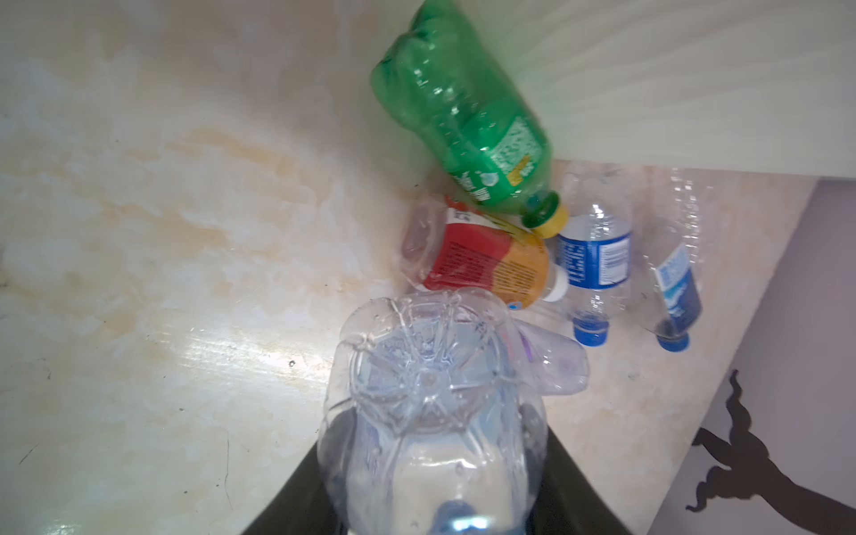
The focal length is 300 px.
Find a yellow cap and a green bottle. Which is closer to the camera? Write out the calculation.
Yellow cap: pixel (548, 229), depth: about 22.2 cm
Green bottle: pixel (441, 86), depth: about 15.4 cm
Depths: 15.4 < 22.2
Answer: green bottle
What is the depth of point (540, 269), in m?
0.206
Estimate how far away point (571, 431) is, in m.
0.365
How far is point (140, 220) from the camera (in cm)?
15.9
